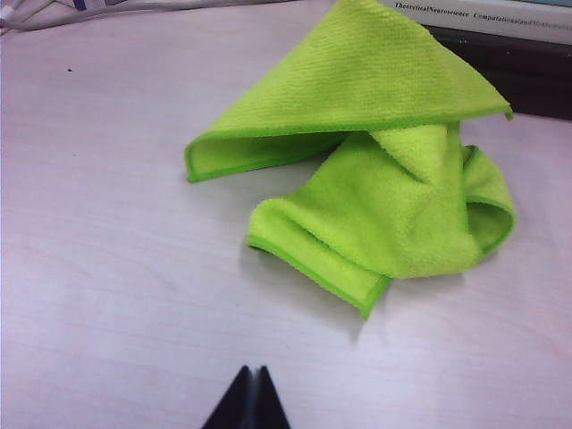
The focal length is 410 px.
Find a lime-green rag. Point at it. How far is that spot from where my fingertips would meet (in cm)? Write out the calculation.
Where the fingertips would meet: at (253, 371), depth ≈ 9.6 cm
Lime-green rag: at (404, 203), depth ≈ 19.3 cm
Forward = object depth − fingertip depth = 19.3 − 9.6 = 9.7 cm
Right of the fingertips ≈ 6.3 cm
Down from the fingertips ≈ -4.2 cm
Total distance = √(forward² + right² + down²) = √(9.7² + 6.3² + (-4.2)²) = 12.3 cm
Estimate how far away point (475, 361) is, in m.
0.193
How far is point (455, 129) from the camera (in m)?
0.236
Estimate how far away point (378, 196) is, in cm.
20.6
